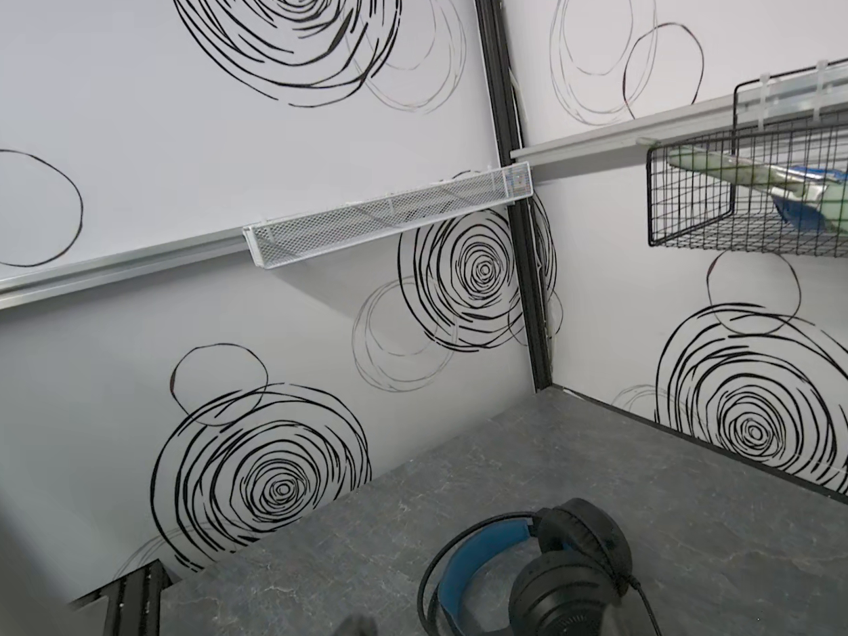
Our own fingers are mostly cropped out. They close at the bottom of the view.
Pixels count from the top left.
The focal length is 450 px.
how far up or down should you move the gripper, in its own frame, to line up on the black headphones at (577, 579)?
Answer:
Down: 229 millimetres.
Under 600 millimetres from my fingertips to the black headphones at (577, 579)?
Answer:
Yes.
